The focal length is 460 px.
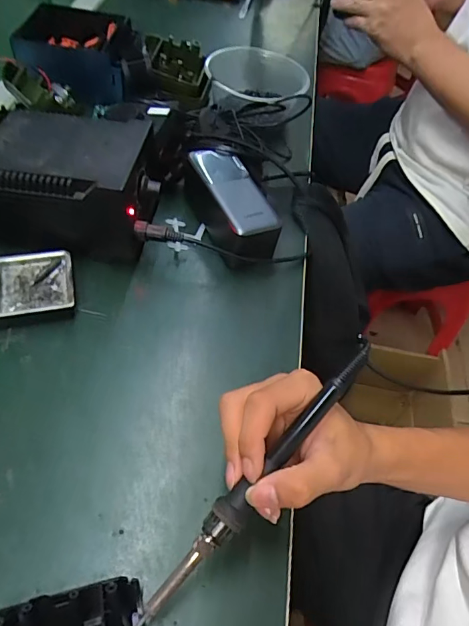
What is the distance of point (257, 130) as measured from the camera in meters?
0.581

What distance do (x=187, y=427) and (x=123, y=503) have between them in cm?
7.3

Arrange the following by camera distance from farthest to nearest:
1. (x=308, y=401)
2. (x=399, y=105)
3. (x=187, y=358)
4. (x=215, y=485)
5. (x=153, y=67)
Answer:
(x=399, y=105), (x=153, y=67), (x=187, y=358), (x=215, y=485), (x=308, y=401)

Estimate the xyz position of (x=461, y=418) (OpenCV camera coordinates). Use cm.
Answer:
(61.4, 28.6, 121.9)

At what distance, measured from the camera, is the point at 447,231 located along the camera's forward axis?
0.767m

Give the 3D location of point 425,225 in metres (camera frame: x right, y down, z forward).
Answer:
(0.318, -0.145, 0.760)

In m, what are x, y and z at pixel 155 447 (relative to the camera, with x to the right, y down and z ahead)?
(-0.060, 0.103, 0.344)

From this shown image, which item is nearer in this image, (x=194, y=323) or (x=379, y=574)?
(x=194, y=323)

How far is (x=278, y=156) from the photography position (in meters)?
0.585

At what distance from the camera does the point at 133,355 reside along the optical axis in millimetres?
393

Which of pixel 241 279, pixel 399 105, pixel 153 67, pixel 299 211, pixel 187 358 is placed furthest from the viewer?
pixel 399 105

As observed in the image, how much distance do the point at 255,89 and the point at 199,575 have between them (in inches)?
24.03

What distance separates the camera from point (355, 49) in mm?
1289

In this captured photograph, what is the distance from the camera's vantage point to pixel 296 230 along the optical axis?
20.36 inches

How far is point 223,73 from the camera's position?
642 mm

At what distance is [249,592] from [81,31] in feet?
2.254

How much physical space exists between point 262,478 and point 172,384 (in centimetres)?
13.9

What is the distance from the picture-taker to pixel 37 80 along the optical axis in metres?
0.513

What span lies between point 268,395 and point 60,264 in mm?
256

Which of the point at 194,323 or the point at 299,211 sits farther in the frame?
the point at 299,211

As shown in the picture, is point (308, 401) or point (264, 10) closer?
point (308, 401)

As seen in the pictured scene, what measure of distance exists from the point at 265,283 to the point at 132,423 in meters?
0.191

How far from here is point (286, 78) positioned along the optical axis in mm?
630
